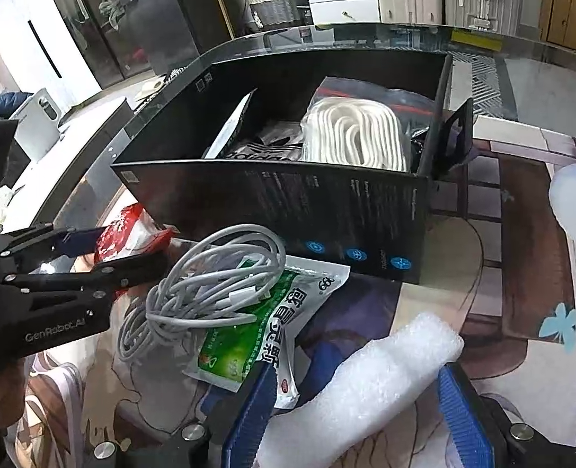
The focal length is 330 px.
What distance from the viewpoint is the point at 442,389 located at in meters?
0.10

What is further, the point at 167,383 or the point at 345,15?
the point at 345,15

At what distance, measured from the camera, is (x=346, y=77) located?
0.20 meters

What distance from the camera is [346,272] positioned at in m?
0.16

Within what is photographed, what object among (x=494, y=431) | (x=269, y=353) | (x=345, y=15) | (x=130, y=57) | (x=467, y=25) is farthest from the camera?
(x=130, y=57)

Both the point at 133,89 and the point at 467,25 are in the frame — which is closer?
the point at 467,25

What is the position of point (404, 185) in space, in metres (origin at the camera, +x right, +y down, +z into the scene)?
(0.038, -0.017, 0.104)

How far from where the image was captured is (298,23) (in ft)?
5.10

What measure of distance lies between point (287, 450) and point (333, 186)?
0.10m

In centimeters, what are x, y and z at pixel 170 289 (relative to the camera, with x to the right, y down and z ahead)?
(-5.9, 2.5, 15.2)

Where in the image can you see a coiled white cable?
[204, 286]

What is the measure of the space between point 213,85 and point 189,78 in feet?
1.10

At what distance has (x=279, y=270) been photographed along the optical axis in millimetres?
155

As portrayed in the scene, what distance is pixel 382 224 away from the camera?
0.411 feet

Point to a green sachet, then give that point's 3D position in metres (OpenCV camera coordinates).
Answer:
(257,329), at (-0.015, 0.044, 0.148)

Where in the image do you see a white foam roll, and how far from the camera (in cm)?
(369, 398), 10.4 cm

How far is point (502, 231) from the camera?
15.5cm

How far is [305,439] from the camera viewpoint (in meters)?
0.10

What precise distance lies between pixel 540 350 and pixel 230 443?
14.1cm

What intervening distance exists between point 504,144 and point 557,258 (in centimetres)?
10.2
